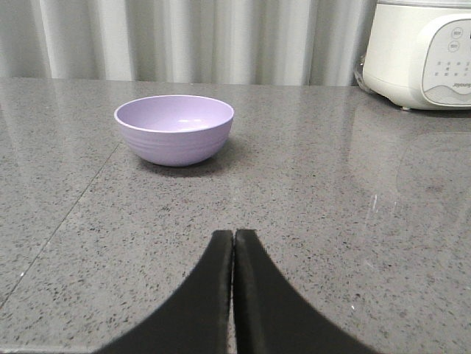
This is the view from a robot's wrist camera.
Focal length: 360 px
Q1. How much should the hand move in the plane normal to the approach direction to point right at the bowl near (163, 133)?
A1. 6.8 cm to the left and 2.7 cm down

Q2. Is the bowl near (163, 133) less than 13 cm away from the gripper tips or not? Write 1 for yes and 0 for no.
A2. 0

